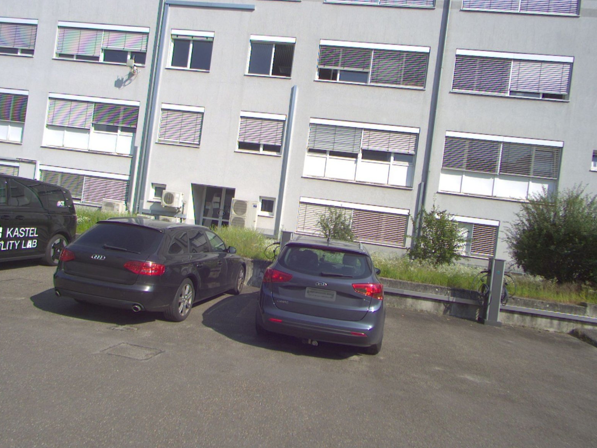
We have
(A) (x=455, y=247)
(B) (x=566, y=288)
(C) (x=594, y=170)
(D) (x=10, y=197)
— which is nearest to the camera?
(D) (x=10, y=197)

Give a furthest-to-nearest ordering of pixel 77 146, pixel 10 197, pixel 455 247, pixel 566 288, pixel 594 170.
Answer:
pixel 77 146, pixel 594 170, pixel 455 247, pixel 566 288, pixel 10 197

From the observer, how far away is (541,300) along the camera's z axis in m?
9.22

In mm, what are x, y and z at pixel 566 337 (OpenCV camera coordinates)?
(5911, 2417, 8615)

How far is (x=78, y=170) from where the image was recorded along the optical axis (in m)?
15.9

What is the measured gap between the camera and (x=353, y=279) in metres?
4.65

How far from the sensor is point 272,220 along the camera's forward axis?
49.9ft

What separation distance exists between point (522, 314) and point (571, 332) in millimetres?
1114

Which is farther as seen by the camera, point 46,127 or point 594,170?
point 46,127

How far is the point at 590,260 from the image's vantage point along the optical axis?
32.3ft

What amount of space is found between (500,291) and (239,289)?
5878 mm

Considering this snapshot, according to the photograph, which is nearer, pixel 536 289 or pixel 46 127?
pixel 536 289

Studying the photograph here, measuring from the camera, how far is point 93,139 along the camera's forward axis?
16.1m

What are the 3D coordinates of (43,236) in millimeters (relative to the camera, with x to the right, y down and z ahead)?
(-5615, 264, 8049)

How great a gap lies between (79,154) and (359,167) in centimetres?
1189

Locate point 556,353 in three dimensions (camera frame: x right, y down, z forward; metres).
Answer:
(4.61, 2.23, 6.96)

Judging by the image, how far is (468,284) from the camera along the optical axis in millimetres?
9705

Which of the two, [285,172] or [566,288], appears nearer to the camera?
[566,288]

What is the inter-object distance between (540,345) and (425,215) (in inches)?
233

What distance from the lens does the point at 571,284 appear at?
9.64 m

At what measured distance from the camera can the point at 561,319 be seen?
910 centimetres

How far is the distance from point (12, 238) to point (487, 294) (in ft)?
33.7

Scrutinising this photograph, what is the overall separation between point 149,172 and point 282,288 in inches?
506
